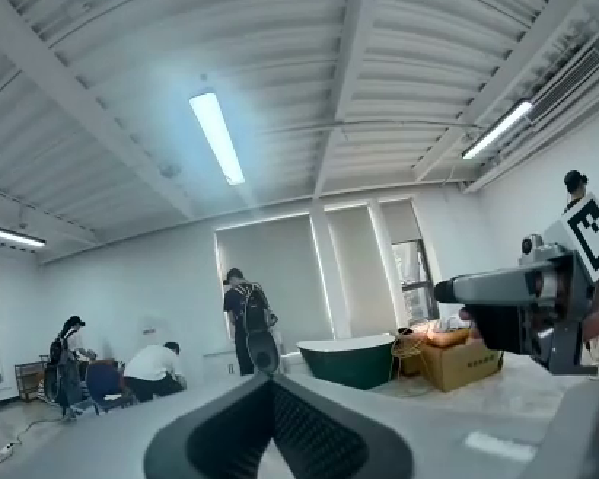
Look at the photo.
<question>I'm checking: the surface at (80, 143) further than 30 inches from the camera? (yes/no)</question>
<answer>Yes</answer>
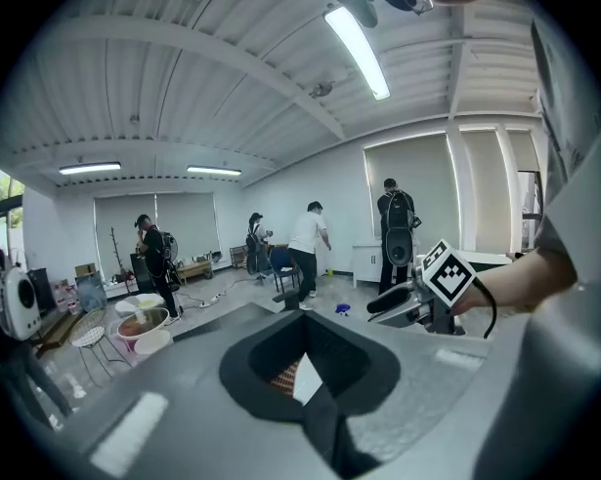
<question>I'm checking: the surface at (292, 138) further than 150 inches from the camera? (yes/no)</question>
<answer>No</answer>
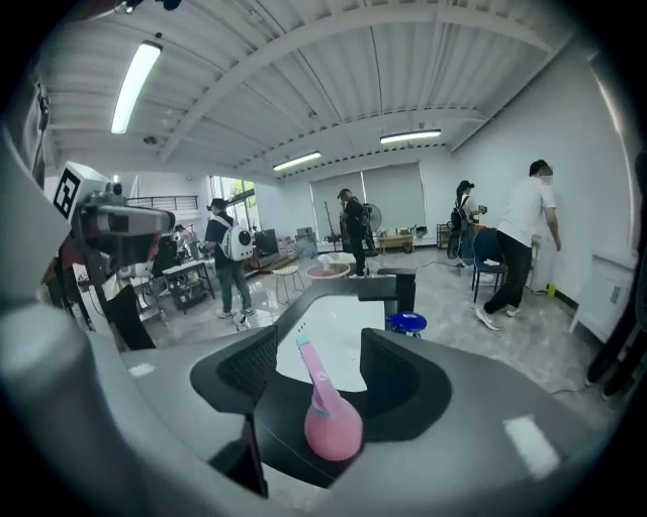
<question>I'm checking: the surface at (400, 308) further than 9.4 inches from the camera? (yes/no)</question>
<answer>Yes</answer>
